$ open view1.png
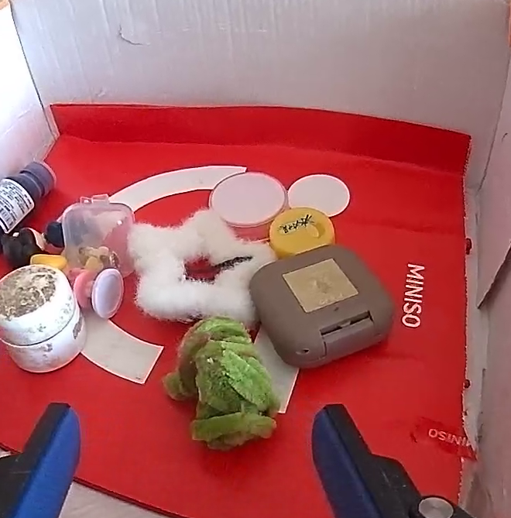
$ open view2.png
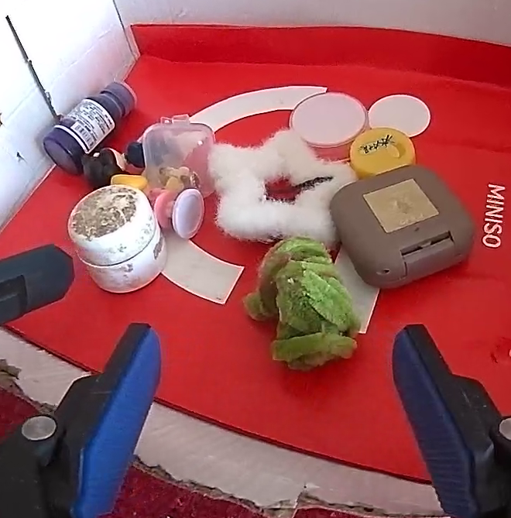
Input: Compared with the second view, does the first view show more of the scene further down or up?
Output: Up
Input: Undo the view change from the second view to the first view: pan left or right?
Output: Left
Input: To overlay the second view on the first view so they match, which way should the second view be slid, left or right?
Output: Left
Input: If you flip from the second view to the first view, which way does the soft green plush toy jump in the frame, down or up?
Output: Down
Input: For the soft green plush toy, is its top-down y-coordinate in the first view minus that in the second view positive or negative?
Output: Positive
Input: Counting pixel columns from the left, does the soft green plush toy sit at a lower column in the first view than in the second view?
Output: Yes
